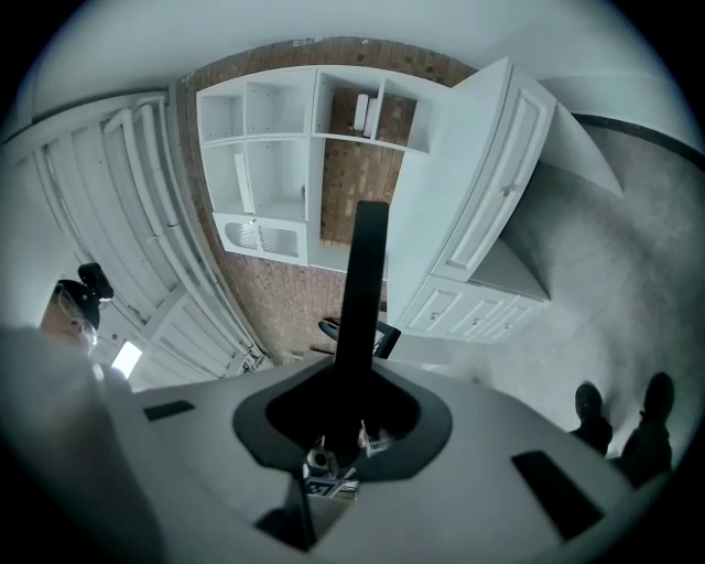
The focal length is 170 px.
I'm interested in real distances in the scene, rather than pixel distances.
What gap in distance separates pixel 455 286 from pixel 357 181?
32.76 inches

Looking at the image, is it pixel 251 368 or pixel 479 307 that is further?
pixel 251 368

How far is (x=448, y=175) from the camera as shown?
0.409 meters

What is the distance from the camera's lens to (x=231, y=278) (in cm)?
184.4

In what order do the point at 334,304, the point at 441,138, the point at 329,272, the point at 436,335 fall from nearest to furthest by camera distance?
the point at 441,138
the point at 436,335
the point at 329,272
the point at 334,304

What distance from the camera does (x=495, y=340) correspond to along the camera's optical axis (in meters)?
0.764

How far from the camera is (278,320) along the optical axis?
2.328 meters

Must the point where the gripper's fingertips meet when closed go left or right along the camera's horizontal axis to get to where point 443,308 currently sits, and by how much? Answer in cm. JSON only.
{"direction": "right", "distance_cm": 38.7}

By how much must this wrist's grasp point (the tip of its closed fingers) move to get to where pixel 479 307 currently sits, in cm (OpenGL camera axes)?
(55.0, -7.1, -48.7)

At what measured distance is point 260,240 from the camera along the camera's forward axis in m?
0.967

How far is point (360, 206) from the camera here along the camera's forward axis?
96 mm

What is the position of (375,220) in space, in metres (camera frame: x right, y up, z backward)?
(0.014, 0.034, -0.094)

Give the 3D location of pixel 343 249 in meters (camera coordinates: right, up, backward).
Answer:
(-0.054, 0.215, -1.222)

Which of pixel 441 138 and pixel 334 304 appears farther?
pixel 334 304

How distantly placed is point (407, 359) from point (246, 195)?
163.5 centimetres

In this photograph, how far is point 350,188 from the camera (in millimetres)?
996

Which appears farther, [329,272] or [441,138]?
[329,272]

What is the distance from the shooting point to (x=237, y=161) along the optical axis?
648 mm

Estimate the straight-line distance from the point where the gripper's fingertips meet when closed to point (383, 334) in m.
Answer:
0.142

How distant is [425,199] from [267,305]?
219.5 cm

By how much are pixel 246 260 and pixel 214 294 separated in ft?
2.204

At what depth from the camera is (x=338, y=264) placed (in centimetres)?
109.1

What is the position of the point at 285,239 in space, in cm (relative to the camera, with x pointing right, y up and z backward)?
(-38.5, 23.3, -94.7)

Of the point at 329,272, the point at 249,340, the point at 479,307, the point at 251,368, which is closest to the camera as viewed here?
the point at 479,307

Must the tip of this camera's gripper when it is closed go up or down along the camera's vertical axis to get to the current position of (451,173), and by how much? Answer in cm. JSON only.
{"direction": "up", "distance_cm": 35.8}

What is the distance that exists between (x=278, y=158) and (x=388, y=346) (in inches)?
45.12

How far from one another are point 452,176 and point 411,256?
342 millimetres
